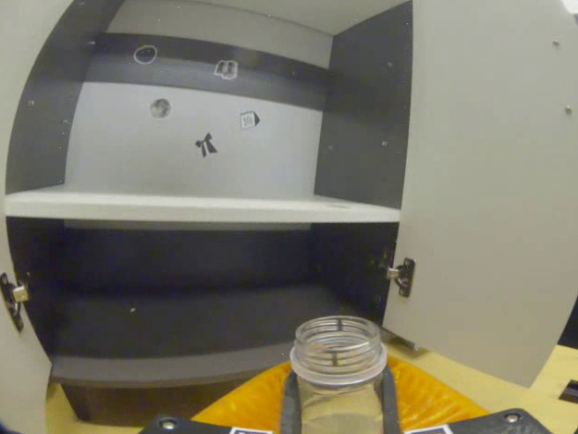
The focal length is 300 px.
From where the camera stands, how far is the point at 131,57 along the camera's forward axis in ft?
1.360

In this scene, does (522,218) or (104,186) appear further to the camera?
(104,186)

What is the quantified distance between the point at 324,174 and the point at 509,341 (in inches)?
18.91

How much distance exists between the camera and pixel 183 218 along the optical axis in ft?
0.824

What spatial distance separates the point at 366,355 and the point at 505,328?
0.261 m

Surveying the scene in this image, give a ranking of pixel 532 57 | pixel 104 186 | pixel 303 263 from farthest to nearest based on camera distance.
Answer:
pixel 303 263, pixel 104 186, pixel 532 57

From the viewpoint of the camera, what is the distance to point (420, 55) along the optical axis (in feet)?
1.153

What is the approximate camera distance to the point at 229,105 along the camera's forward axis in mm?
521

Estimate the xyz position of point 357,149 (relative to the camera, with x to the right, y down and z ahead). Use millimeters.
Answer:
(120, -137, 503)

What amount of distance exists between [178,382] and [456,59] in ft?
1.866

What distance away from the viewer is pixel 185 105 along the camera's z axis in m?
0.486

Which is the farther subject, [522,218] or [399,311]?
[399,311]

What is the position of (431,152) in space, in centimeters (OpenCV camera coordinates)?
(18.5, -9.7, 34.7)

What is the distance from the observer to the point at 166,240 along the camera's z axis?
506mm

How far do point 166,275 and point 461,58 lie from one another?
2.035ft

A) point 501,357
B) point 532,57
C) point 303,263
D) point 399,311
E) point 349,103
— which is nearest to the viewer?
point 532,57

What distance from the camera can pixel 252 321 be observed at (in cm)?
42.5

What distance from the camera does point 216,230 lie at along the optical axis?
21.41 inches

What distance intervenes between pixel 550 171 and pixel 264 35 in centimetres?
58.5

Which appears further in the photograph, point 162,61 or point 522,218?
point 162,61

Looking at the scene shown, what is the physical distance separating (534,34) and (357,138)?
0.362 meters

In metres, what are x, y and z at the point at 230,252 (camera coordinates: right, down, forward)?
(-0.114, 0.077, 0.562)

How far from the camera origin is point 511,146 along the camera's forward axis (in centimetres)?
24.2
